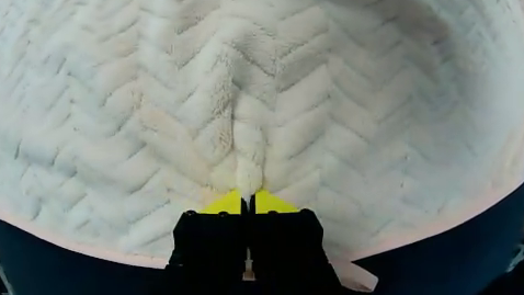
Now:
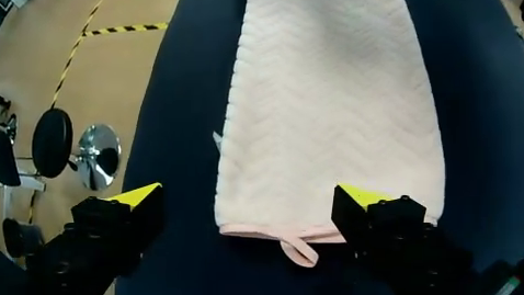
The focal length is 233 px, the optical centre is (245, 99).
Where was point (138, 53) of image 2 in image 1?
hidden
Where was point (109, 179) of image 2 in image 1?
hidden
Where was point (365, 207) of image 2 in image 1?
on the gripper
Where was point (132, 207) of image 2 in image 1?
on the gripper
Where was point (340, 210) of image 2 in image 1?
on the gripper
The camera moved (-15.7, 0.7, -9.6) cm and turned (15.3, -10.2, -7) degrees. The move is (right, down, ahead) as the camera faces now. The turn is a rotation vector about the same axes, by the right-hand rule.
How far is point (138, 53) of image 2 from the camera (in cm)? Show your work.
In image 1: hidden, so can't triangulate
Depth by eye ~ 123.7 cm
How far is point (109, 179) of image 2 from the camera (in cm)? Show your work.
In image 1: hidden, so can't triangulate
Depth by eye ~ 96.7 cm
